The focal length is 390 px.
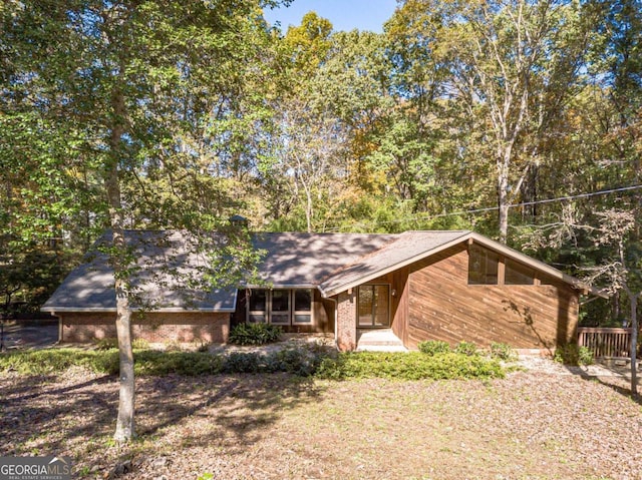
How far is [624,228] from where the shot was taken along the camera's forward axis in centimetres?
1227

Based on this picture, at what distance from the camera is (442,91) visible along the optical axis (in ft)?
89.6

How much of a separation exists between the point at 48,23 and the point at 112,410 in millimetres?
8906

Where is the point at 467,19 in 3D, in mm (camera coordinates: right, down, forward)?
(8550, -12840, 22719)

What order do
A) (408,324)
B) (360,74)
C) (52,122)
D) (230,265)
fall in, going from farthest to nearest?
(360,74) > (408,324) > (230,265) > (52,122)

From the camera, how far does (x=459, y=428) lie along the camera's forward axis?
378 inches

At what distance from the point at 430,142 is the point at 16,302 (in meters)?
27.0

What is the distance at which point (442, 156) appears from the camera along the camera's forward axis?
89.4 feet

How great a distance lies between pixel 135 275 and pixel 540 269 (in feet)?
48.6

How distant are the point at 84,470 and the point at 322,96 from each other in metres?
23.7

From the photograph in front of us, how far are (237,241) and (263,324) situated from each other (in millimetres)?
9386

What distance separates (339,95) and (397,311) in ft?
49.4

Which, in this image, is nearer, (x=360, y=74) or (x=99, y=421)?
(x=99, y=421)

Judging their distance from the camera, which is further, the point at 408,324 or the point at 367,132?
the point at 367,132

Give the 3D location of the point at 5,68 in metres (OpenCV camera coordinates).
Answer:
(-5.78, -3.14, 7.16)

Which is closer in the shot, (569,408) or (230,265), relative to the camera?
(230,265)

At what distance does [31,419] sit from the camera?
9.35 m

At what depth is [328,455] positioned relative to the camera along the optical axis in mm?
8008

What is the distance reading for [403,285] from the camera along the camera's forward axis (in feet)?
55.0

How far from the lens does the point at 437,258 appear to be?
16.0 m

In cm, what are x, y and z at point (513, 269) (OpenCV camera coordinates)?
(789, 119, 1603)

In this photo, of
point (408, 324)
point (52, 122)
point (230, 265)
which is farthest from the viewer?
point (408, 324)

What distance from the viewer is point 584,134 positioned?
2361 centimetres
